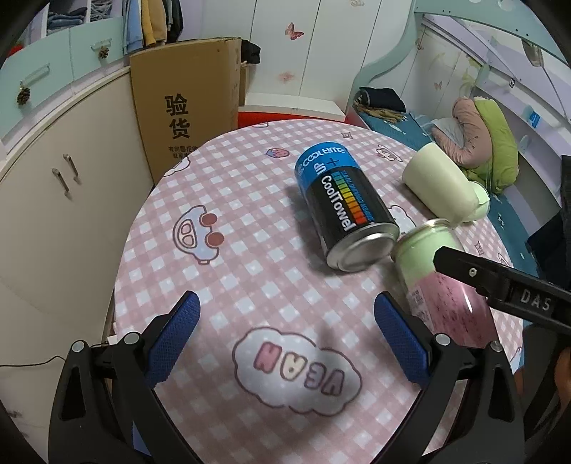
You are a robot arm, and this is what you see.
From where the picture was taken, the spot at (129, 291) is about 0.148 m away.
From the viewpoint of this photo, the spot at (207, 361) is 0.129 m away.
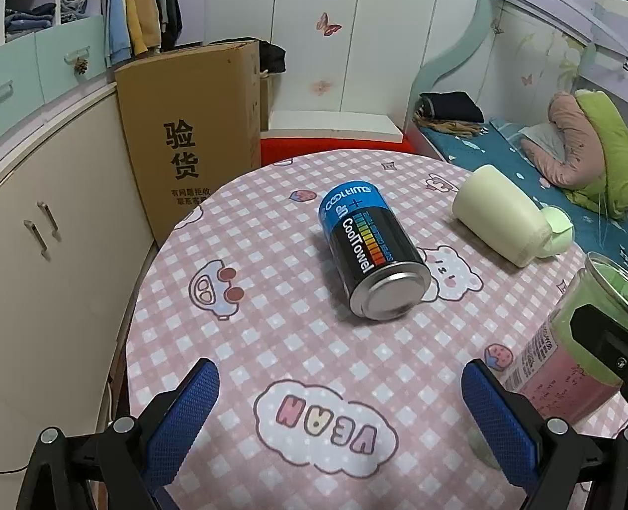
From where the picture was taken, the spot at (403, 225) is about 0.336 m away.
From the viewpoint of this photo, the spot at (307, 208) is 0.351 m away.
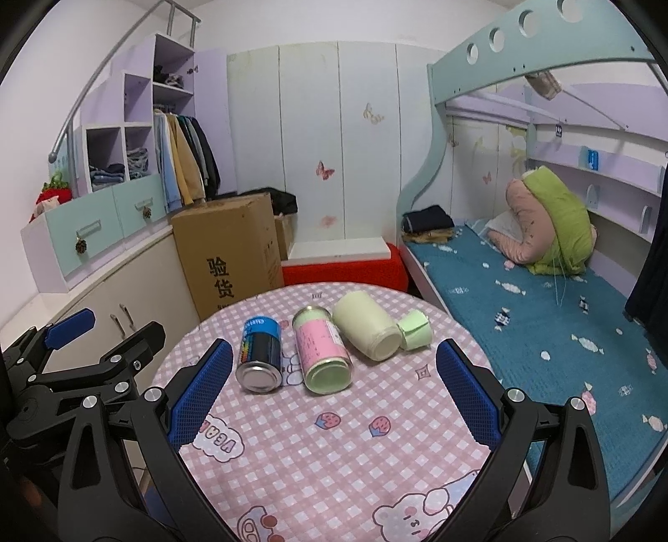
From where the picture was taken, the spot at (216, 430) is about 0.266 m away.
From the viewpoint of this photo, the spot at (264, 114) is 1.452 m away.
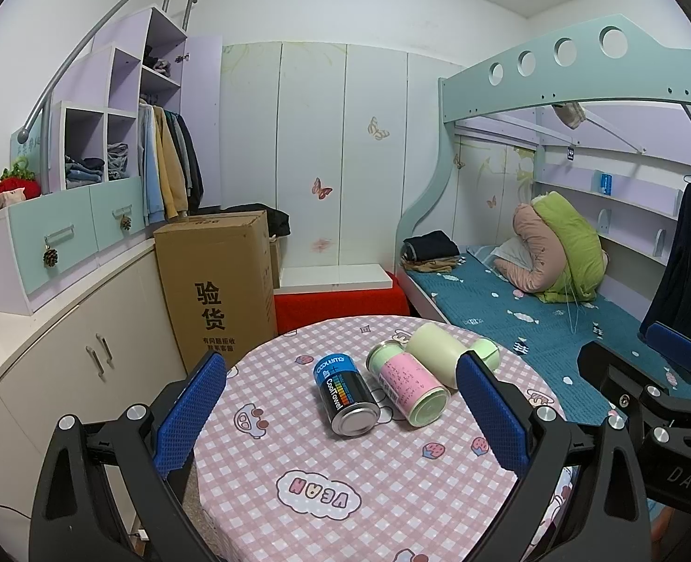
From where the picture was taken, the spot at (362, 60) is about 1.397 m away.
From the viewpoint of this photo, the spot at (186, 159) is 1.253 m away.
